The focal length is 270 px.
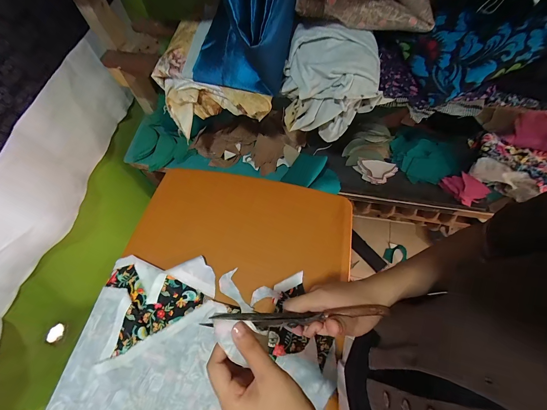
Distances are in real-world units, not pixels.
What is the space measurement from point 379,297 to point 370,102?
15.72 inches

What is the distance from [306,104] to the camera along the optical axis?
54.4 cm

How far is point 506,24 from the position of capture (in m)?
0.432

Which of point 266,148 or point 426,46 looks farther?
point 266,148

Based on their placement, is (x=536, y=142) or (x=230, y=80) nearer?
(x=230, y=80)

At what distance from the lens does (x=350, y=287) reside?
0.993 feet

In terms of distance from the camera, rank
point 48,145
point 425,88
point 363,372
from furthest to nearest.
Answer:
point 48,145, point 425,88, point 363,372

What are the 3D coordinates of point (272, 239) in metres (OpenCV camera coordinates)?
(-0.003, 0.084, 0.649)

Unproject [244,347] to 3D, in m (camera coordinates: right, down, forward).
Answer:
(-0.026, 0.129, 0.241)

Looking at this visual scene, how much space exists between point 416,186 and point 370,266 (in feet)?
1.944

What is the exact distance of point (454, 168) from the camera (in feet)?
2.389

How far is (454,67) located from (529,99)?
176 millimetres

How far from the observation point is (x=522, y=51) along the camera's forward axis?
1.407 feet

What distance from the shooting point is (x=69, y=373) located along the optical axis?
1.574ft

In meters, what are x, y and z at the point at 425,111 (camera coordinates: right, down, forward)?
(0.299, -0.185, 0.524)

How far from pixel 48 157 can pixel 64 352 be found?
0.568 meters

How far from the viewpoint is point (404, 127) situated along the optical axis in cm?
79.6

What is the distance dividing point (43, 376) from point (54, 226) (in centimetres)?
43.6

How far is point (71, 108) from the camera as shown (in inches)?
26.62

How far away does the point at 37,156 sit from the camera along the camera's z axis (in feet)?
1.966

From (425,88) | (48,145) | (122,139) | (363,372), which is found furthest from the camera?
(122,139)

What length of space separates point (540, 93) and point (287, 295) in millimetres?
613

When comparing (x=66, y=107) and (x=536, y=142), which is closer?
(x=66, y=107)
